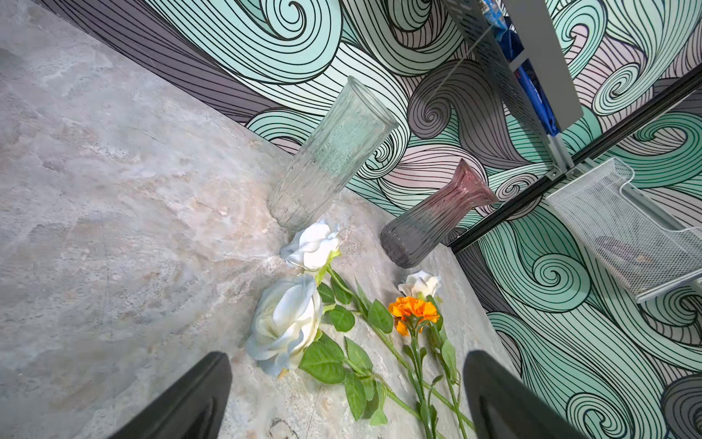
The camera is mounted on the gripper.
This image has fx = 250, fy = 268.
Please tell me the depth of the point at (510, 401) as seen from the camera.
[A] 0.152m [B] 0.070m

B

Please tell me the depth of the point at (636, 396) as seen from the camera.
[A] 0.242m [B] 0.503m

B

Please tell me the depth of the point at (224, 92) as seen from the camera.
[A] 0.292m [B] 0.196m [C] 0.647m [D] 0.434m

D

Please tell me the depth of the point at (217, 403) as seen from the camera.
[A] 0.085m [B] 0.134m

A

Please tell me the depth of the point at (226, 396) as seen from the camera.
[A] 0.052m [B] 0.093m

B

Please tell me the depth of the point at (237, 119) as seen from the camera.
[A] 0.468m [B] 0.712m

A

